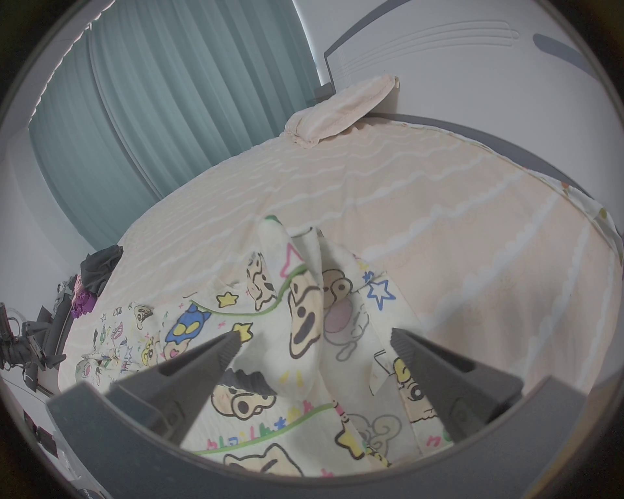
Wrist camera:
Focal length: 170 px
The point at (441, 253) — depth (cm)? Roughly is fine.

13

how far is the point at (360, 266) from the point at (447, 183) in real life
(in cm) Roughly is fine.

19

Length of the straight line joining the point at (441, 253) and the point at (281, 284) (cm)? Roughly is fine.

14

